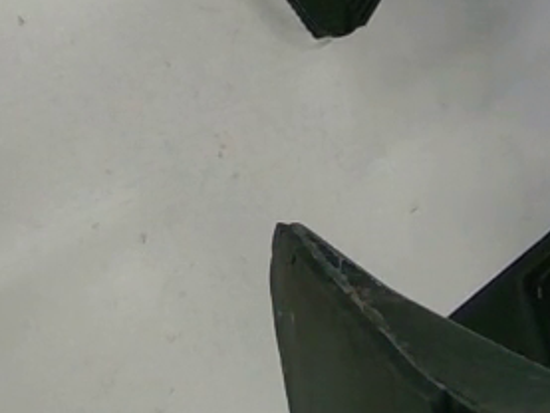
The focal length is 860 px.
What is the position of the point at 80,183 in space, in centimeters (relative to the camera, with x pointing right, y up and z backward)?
(-6.8, 0.8, -29.2)

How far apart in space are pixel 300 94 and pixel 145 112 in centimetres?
8.2

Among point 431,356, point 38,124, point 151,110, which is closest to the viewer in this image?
point 431,356

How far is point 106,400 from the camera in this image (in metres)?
0.299

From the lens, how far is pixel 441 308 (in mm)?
434

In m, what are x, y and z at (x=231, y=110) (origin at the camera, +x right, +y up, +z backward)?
(-0.018, 0.038, -0.342)

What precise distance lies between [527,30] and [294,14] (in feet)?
0.596

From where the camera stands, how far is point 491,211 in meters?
0.466

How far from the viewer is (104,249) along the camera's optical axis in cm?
29.9

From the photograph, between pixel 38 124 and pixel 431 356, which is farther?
pixel 38 124

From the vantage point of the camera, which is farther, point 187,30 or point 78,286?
point 187,30

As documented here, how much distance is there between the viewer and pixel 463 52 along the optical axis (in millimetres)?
453

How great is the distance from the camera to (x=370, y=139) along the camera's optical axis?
401mm

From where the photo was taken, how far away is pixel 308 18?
1.184 feet

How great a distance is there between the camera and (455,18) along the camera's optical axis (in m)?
0.449

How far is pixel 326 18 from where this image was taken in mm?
357

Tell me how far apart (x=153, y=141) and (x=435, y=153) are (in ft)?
0.555

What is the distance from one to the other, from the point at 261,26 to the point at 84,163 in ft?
0.341

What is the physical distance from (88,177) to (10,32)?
0.057 meters

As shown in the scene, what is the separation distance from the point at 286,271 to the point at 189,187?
0.634ft

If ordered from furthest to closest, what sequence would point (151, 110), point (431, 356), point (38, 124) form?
1. point (151, 110)
2. point (38, 124)
3. point (431, 356)

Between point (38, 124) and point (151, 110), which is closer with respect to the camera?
point (38, 124)

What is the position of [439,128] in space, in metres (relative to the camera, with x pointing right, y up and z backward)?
(0.078, 0.039, -0.437)
